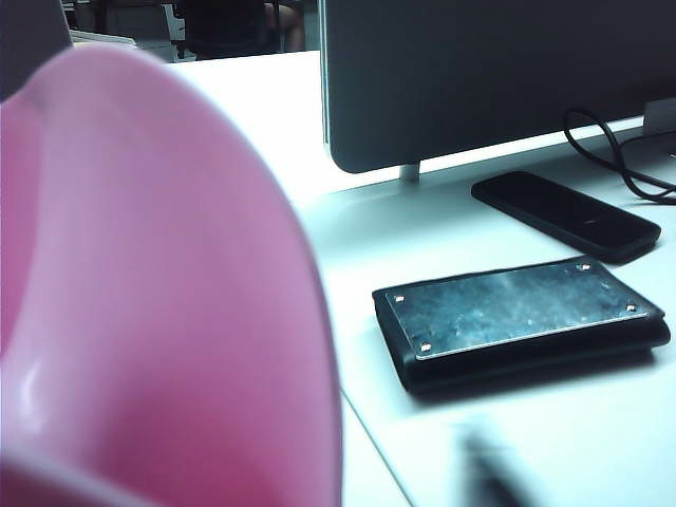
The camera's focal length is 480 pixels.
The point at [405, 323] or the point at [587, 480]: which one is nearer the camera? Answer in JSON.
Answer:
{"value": "point at [587, 480]"}
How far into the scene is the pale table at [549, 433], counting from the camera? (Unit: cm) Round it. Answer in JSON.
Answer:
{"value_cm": 26}
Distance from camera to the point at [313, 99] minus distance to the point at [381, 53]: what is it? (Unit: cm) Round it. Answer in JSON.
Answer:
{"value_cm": 36}
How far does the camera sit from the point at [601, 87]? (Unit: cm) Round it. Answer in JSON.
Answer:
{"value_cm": 59}
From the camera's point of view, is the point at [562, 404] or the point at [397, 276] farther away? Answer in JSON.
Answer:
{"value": "point at [397, 276]"}
